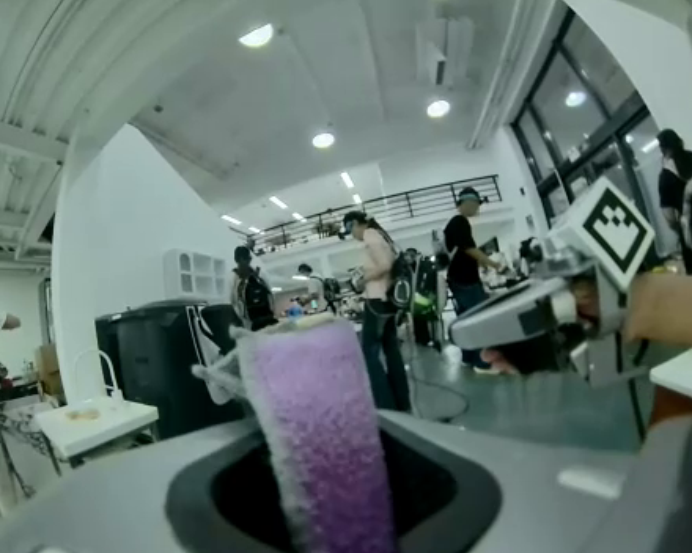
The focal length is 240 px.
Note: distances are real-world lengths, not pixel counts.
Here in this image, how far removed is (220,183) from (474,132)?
7.81 meters

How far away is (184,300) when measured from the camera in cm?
150.0

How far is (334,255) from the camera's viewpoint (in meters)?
6.62

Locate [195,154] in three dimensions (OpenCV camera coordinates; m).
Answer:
(-4.317, -3.690, 5.844)

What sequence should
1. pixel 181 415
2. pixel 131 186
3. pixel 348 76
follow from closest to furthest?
1. pixel 181 415
2. pixel 131 186
3. pixel 348 76

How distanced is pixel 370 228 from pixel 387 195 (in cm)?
519.8

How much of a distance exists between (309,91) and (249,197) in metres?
3.76

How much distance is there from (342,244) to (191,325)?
5.20 metres

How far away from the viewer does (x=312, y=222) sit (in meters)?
7.28

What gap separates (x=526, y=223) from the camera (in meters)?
5.02

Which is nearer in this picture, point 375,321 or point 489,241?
point 375,321

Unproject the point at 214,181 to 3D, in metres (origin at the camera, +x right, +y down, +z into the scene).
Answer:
(-4.391, -3.327, 7.147)

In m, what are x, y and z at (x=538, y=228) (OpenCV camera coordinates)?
(4.300, -1.122, 4.579)

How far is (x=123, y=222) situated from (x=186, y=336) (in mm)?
1916

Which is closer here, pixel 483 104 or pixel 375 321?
pixel 375 321

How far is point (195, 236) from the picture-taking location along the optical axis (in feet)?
10.52

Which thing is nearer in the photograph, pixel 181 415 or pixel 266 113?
pixel 181 415

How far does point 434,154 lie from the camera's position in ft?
20.41

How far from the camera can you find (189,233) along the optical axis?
3.09 meters

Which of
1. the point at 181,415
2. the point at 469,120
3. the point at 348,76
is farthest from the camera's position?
the point at 469,120

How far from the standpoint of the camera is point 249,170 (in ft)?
22.95

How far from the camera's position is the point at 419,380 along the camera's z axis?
7.319ft

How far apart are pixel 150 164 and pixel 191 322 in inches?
106.93
